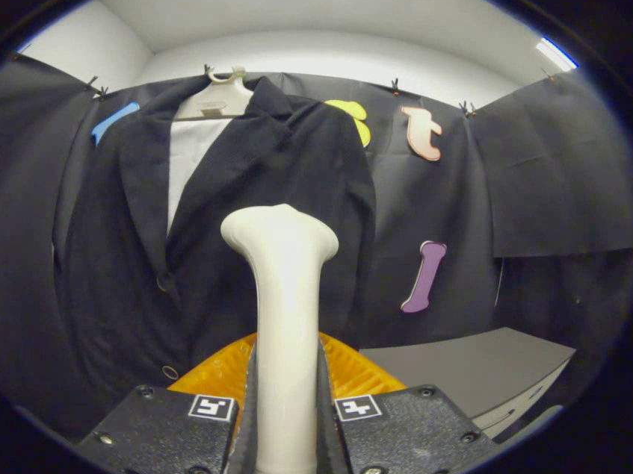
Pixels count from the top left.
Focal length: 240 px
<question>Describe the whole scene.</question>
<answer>A gripper with orange pads holds a smooth off-white object with a wide head, in front of a dark jacket on a hanger. Behind the jacket is a dark curtain with colourful cut-out shapes on it, including an orange-edged letter t and a purple bar-like shape. A grey box-like piece of furniture stands at the lower right.</answer>
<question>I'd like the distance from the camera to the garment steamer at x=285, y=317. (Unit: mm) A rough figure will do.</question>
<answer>113 millimetres</answer>
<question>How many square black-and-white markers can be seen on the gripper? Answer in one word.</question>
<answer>Two</answer>
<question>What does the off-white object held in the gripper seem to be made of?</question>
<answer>It seems to be made of smooth, hard plastic.</answer>
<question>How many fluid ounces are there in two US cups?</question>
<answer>There are 16 US fluid ounces in two US cups.</answer>
